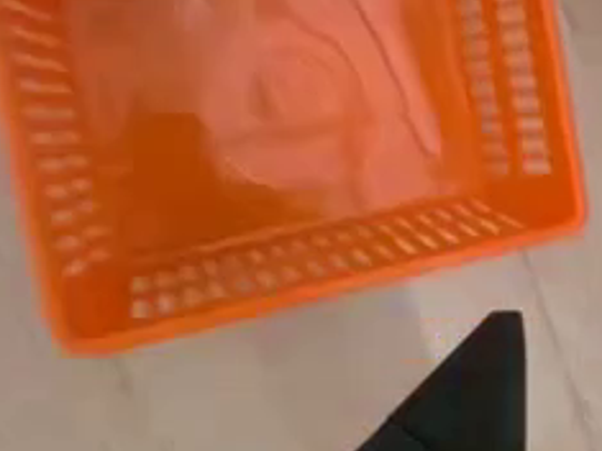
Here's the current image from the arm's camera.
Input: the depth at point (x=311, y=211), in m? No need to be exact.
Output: Close to 0.30 m.
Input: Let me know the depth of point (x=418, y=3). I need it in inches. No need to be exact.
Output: The camera is 12 in from point (x=418, y=3).
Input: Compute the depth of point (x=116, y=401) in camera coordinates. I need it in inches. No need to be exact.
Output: 12 in, roughly.
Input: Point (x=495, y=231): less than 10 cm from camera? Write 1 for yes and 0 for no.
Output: 0
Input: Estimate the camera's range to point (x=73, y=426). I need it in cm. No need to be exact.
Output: Close to 30 cm.
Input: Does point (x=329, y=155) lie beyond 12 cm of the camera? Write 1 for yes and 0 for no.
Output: 1
